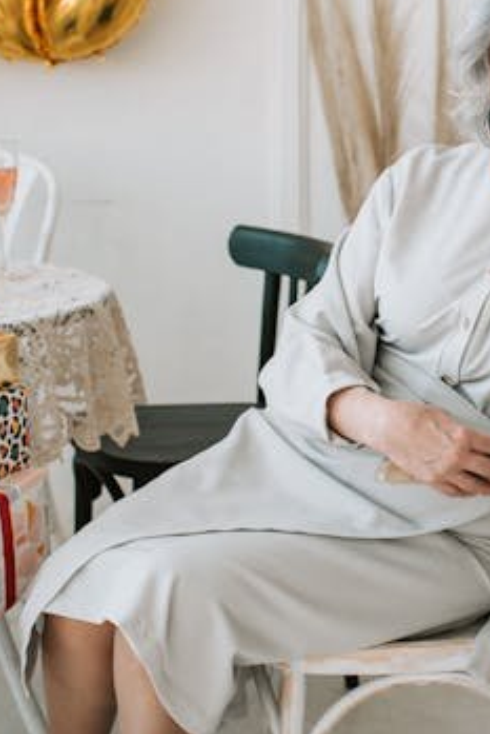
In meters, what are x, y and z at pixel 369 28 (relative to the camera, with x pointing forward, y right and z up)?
(3.22, 0.26, 0.72)

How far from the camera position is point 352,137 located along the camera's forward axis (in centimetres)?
318

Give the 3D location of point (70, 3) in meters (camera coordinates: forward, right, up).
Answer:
(3.11, -0.35, 0.74)

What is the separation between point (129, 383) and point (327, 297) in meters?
0.47

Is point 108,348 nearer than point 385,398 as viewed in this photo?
No

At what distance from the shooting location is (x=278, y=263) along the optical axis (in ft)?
9.12

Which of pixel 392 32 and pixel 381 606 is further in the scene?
pixel 392 32

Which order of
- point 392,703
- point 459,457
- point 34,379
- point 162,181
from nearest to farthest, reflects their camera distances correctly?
point 459,457
point 34,379
point 392,703
point 162,181

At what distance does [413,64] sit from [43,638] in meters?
1.73

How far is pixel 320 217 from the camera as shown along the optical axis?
3360mm

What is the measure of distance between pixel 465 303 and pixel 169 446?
2.67ft

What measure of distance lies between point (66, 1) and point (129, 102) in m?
0.29

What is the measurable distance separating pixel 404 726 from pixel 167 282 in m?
1.15

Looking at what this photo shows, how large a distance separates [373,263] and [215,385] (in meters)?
1.36

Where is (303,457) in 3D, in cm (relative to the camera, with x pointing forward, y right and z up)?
(208, 8, -12)

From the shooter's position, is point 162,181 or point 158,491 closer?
point 158,491

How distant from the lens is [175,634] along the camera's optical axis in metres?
1.87

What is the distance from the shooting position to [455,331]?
2.05 metres

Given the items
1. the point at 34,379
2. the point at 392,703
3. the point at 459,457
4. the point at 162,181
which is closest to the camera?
the point at 459,457

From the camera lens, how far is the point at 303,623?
1897 millimetres

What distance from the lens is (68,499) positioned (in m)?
3.58

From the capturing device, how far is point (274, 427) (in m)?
2.14

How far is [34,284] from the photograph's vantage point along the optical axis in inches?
99.6
